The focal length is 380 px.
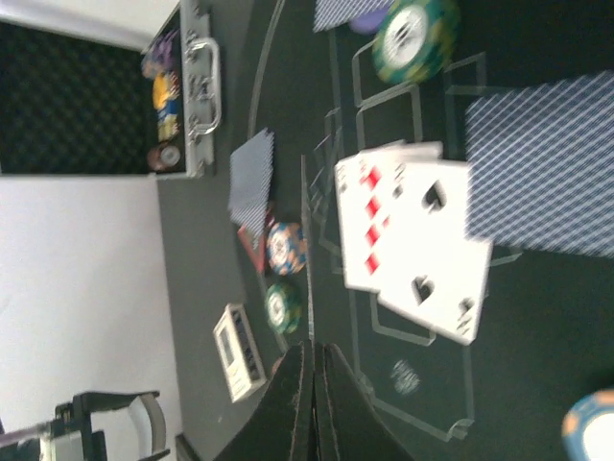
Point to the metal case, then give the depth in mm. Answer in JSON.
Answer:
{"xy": [186, 85], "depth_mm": 434}

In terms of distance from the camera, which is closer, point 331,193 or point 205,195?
point 331,193

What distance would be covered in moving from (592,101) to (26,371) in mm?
861

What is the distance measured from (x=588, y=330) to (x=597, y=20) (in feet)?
0.37

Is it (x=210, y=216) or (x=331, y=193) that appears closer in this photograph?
(x=331, y=193)

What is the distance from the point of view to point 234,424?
48.2 centimetres

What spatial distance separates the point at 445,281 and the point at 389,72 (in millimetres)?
110

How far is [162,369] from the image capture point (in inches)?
31.12

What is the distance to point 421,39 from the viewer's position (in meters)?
0.17

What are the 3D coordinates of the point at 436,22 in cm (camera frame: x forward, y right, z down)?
(16.7, 6.0, -9.4)

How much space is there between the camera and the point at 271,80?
32.7 centimetres

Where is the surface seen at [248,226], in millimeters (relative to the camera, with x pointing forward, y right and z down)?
(365, -52, -5)

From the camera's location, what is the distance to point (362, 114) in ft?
0.77

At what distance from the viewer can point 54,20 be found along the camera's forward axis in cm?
52.1

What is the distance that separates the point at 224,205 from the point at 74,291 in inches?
17.94

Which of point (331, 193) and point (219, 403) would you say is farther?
point (219, 403)

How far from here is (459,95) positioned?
0.583ft

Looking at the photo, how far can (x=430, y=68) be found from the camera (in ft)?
0.59
